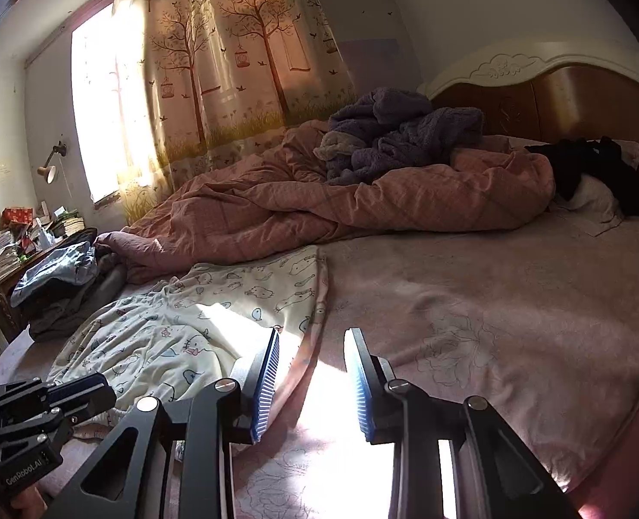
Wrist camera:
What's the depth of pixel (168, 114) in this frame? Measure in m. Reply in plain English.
The camera is separated from pixel (168, 114) by 1.157 meters.
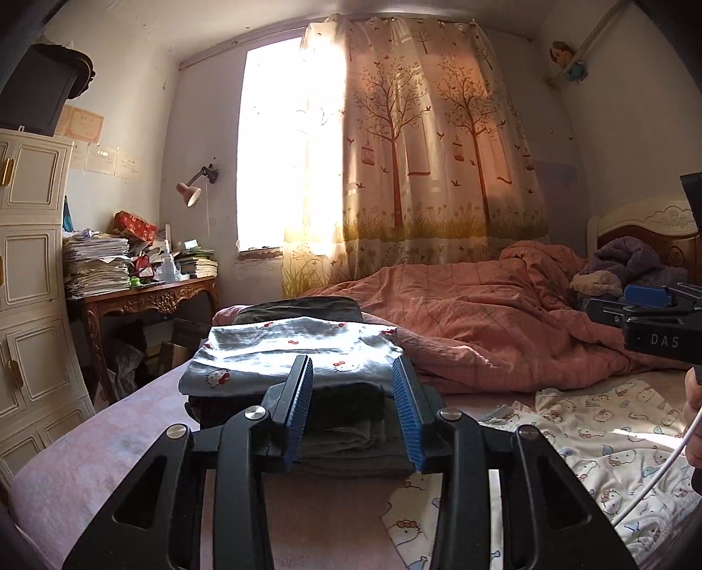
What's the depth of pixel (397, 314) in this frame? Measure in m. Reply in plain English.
The camera is separated from pixel (397, 314) by 0.901 meters.
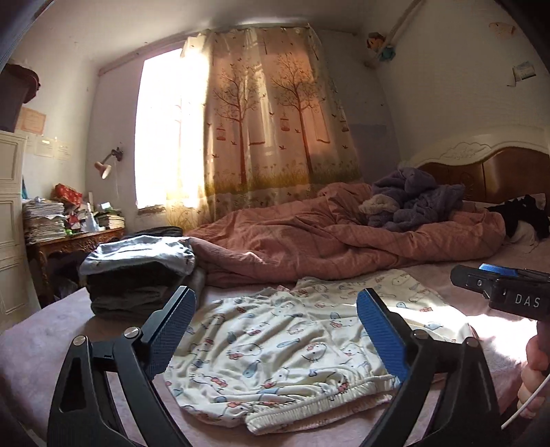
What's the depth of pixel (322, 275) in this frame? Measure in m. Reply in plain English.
The camera is separated from pixel (322, 275) by 0.543 meters.
